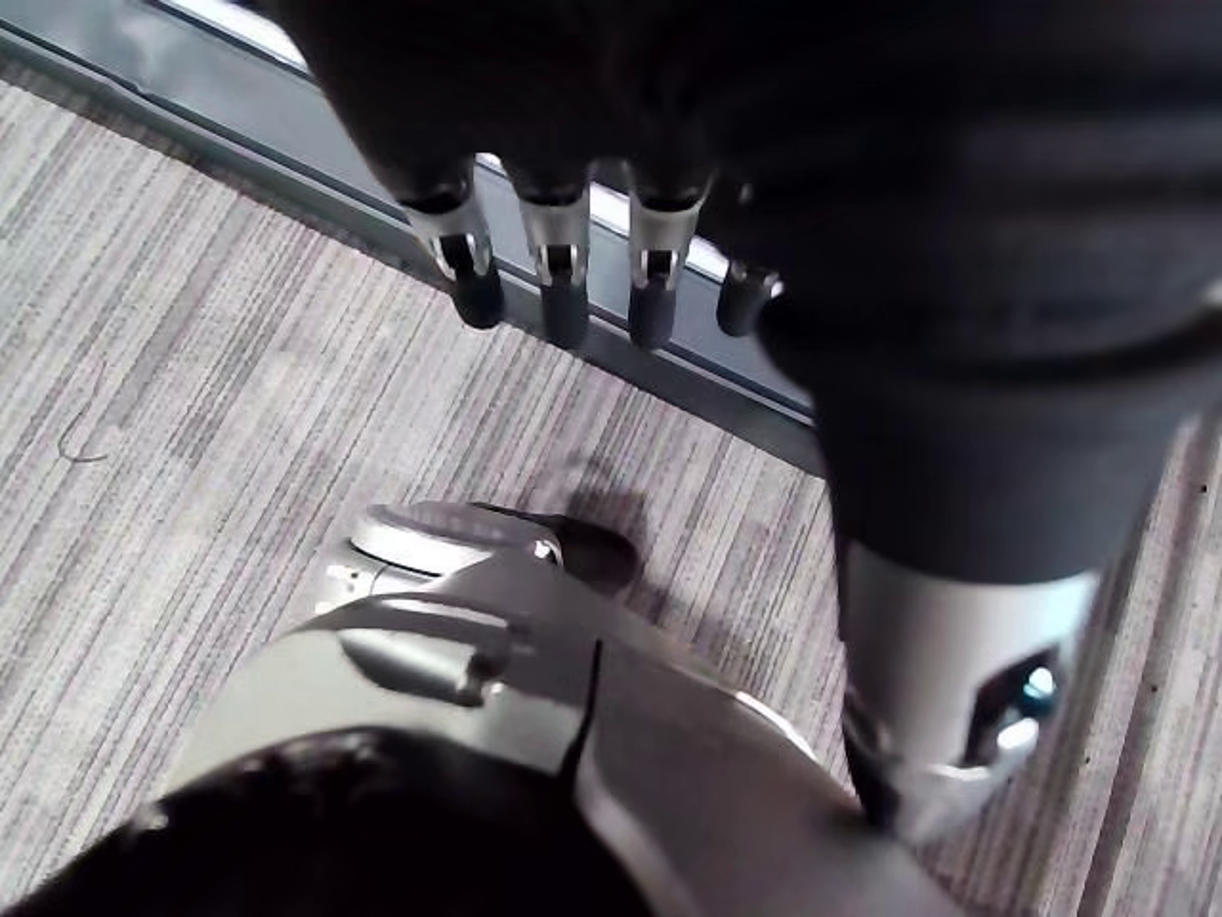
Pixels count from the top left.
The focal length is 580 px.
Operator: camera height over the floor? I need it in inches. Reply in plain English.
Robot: The camera is at 22.1 inches.
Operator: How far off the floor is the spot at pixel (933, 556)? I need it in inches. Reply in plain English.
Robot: Its height is 19.6 inches.
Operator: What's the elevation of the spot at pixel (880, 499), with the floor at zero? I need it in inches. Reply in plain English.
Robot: Its height is 19.6 inches.
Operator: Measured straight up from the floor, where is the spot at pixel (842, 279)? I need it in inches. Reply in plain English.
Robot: It's 20.1 inches up.
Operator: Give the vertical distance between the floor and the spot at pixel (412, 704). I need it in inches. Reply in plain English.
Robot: Its height is 18.5 inches.
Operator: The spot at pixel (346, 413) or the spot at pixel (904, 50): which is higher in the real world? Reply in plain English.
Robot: The spot at pixel (904, 50) is higher.
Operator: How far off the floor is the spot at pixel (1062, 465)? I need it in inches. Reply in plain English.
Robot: It's 20.0 inches up.
